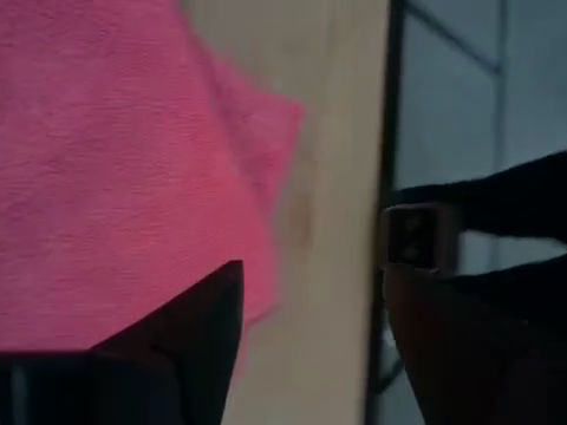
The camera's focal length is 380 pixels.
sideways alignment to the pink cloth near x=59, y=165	Left 10.1 centimeters
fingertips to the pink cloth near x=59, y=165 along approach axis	5.4 centimeters
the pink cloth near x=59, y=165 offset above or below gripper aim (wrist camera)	Up 2.2 centimeters
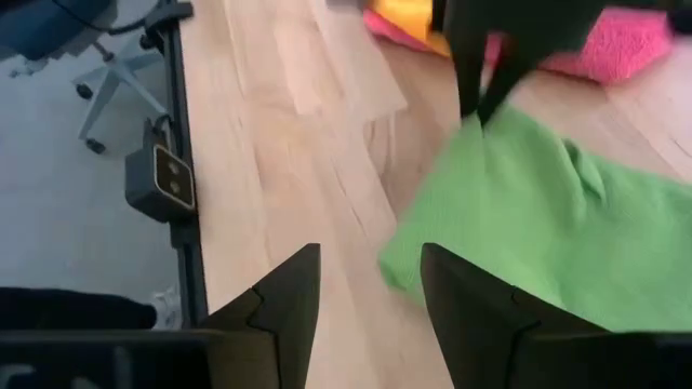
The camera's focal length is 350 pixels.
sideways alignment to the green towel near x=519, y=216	Right 10.7 centimeters
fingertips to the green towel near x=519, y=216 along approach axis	11.8 centimeters
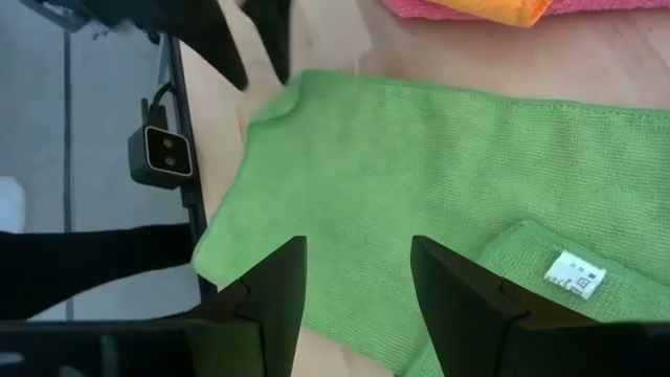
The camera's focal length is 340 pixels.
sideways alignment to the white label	Right 11.6 centimeters
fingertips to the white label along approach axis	5.4 centimeters
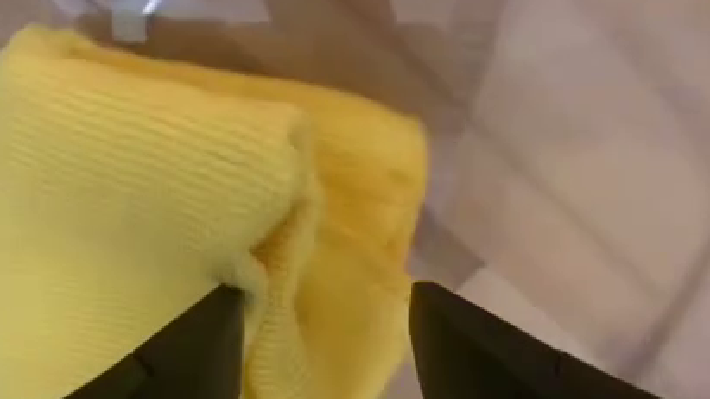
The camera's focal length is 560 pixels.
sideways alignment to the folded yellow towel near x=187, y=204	Left 2.9 centimeters
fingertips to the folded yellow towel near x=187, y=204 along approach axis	0.6 centimeters
